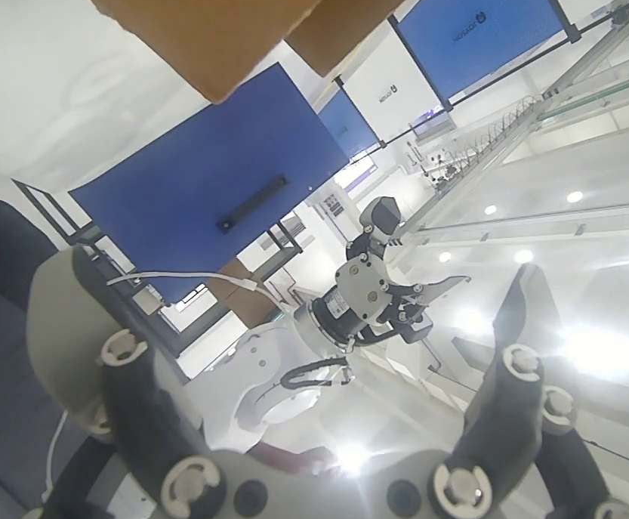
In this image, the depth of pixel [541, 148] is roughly 619 cm.
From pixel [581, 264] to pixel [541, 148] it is 248 cm.
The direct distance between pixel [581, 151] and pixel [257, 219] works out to 681 cm.
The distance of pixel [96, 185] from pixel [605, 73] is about 683 cm.
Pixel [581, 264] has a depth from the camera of 490 cm.
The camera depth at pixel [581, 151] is 549 cm.
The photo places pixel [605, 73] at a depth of 483 cm.
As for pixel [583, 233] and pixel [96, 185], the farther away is pixel [583, 233].
